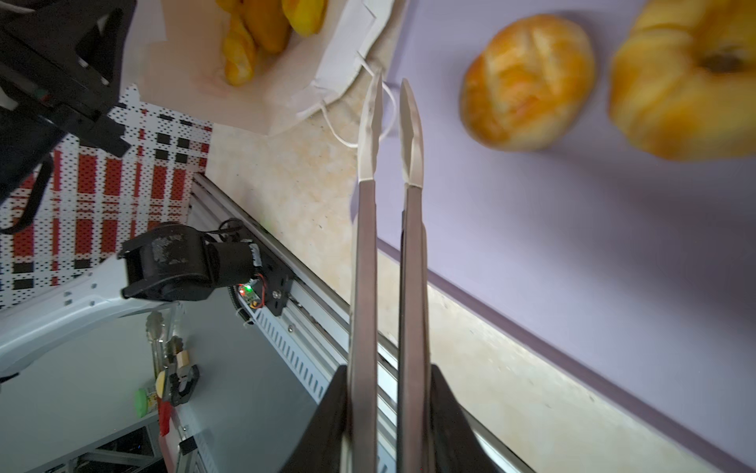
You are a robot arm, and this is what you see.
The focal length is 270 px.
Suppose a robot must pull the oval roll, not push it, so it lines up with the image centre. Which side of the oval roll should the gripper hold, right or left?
left
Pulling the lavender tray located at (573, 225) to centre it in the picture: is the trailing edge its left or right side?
right
